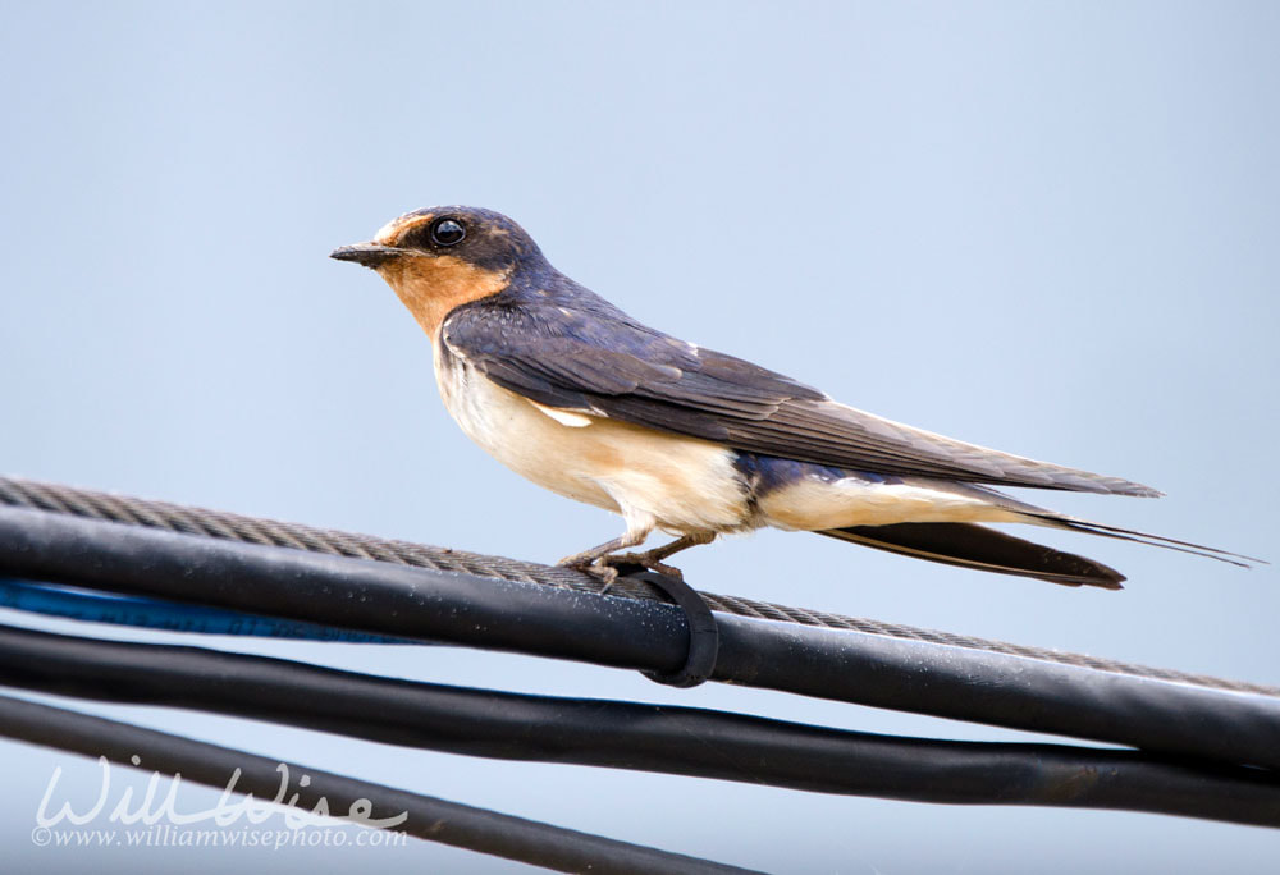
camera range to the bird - 403 mm
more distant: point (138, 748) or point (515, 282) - Point (515, 282)
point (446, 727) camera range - 281 mm
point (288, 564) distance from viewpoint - 273 mm
